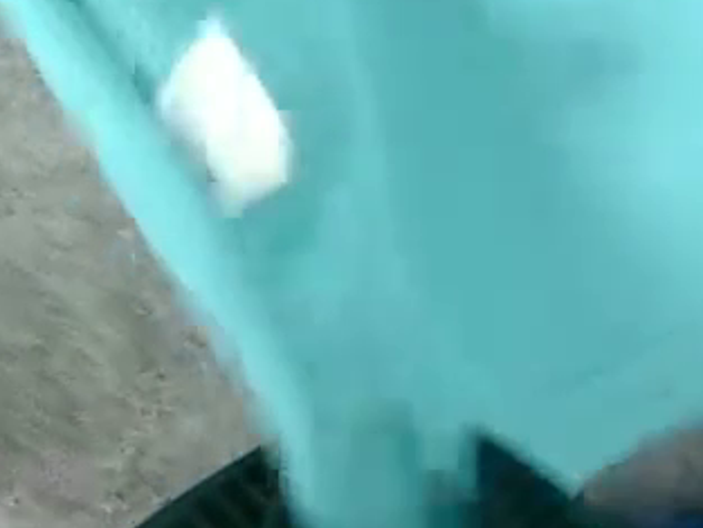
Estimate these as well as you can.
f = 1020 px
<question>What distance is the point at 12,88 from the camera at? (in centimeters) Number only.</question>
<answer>18.1</answer>
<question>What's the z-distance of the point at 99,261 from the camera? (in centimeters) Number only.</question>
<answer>19.7</answer>
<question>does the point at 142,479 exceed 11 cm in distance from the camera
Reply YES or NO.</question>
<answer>YES</answer>
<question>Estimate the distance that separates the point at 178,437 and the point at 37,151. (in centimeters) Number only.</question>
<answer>6.7</answer>
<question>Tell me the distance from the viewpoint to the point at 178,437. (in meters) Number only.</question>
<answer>0.215</answer>
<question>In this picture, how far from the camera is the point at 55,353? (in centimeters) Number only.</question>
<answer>20.8</answer>
